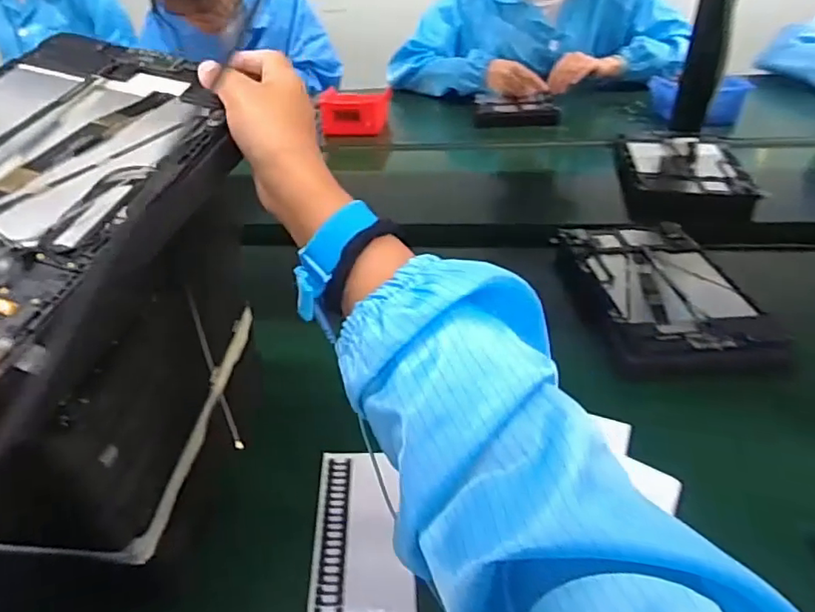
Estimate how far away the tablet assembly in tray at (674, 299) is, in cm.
63.7
